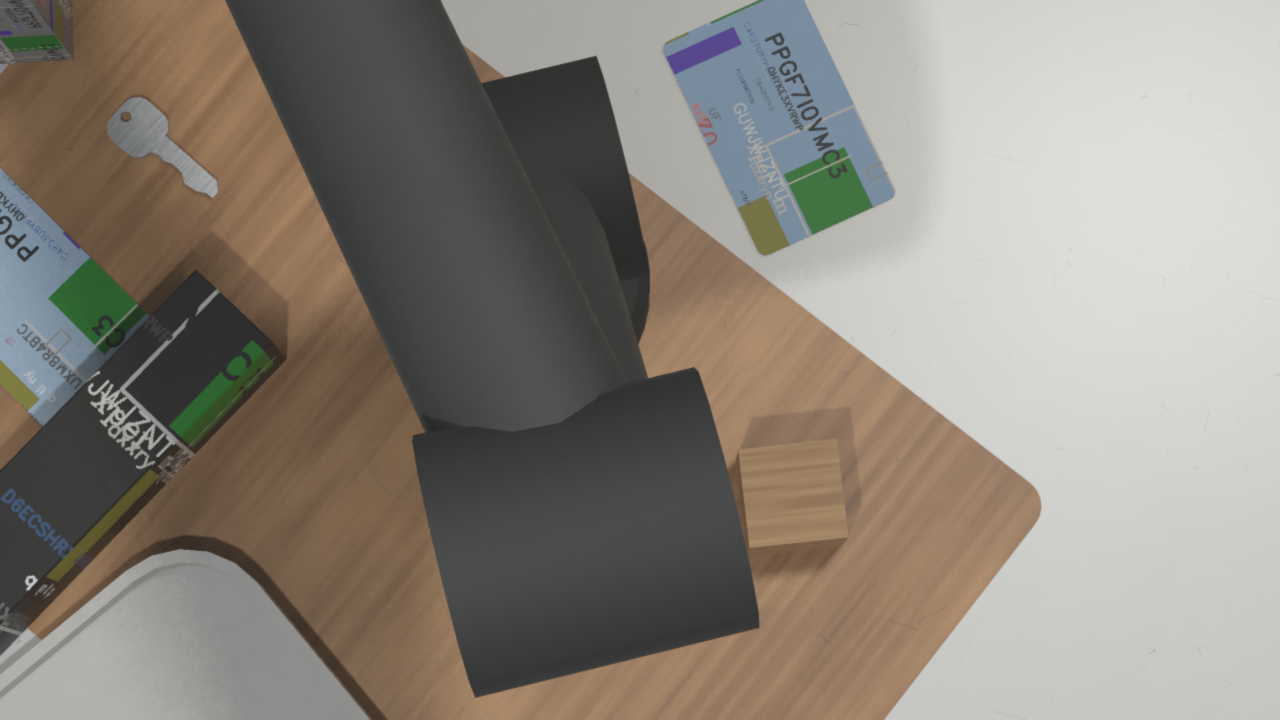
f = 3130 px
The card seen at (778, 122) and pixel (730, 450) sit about 0.120 meters from each other.
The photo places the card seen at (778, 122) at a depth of 1.121 meters.
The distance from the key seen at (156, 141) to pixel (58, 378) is 0.091 meters.
